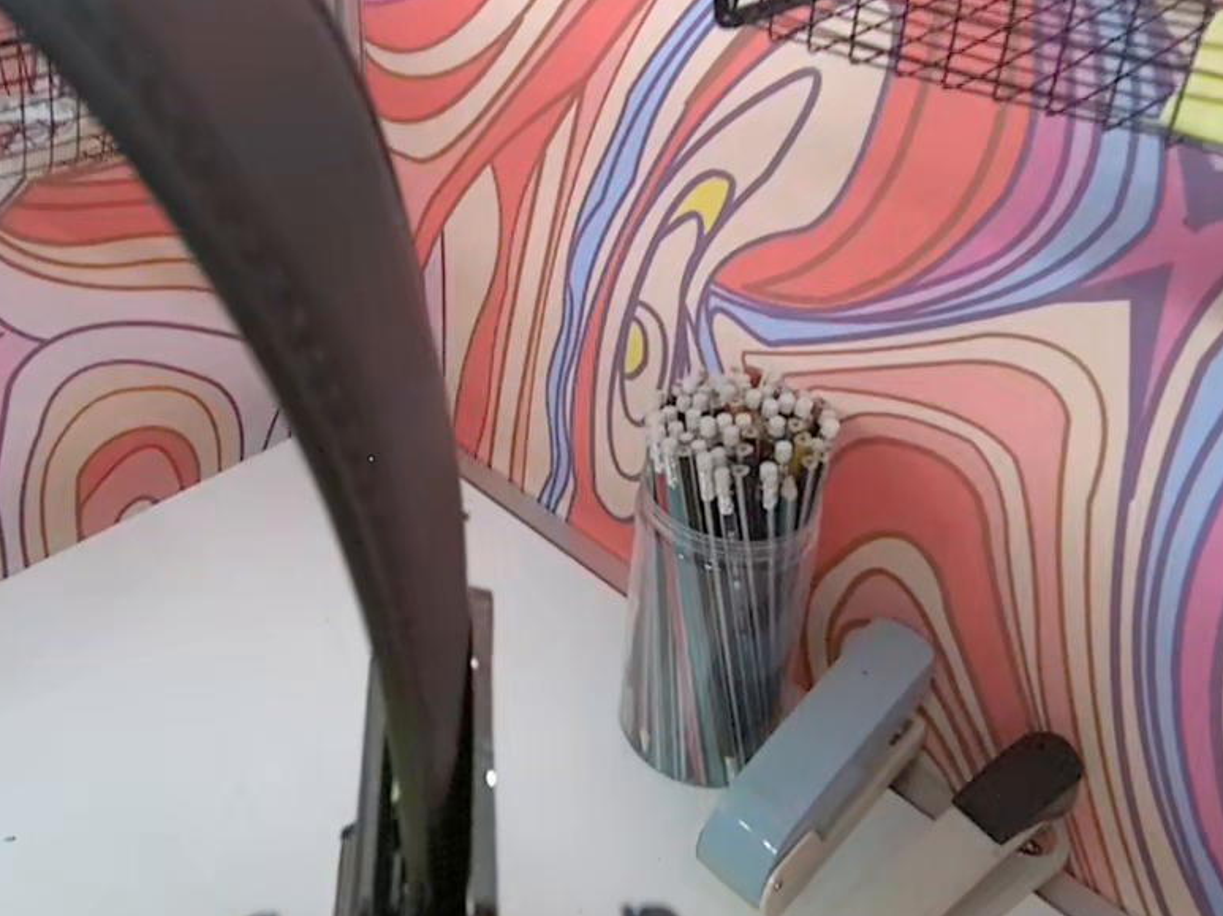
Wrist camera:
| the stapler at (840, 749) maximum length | 15.0 centimetres |
